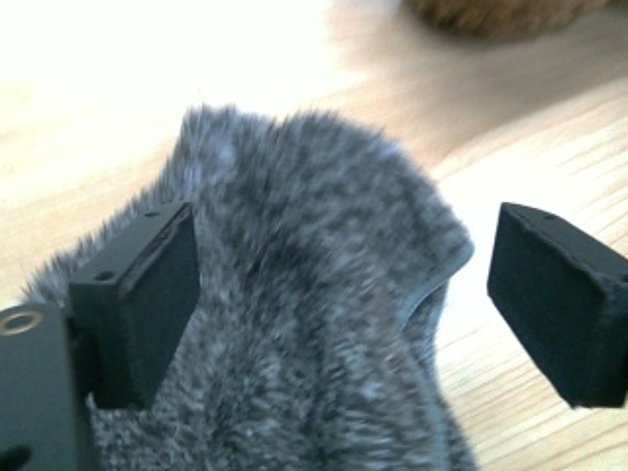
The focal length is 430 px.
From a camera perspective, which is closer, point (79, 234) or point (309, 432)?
point (309, 432)

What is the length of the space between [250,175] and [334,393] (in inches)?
3.52

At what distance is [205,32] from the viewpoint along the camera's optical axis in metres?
0.23

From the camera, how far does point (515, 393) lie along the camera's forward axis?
0.14m

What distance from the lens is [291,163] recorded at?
0.17 meters

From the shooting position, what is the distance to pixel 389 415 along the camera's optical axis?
0.422ft

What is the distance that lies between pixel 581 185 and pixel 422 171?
0.07 metres

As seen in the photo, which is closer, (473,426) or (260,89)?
(473,426)

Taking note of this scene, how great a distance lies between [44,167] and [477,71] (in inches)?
8.40

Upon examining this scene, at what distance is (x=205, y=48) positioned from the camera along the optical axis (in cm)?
22.5

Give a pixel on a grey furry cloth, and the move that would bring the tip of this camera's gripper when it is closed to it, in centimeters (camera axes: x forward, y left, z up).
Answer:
(314, 324), offset (4.0, 0.5, -3.5)

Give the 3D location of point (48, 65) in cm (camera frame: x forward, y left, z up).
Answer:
(21.5, 13.5, 8.6)

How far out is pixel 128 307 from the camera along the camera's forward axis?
6.7 cm

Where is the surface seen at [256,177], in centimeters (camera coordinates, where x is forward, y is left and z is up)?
(17.2, 2.3, 2.3)

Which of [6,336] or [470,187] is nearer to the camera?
[6,336]

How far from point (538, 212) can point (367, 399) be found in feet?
0.25

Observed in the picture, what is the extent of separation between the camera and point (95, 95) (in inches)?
8.09

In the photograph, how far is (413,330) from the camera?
15.0cm
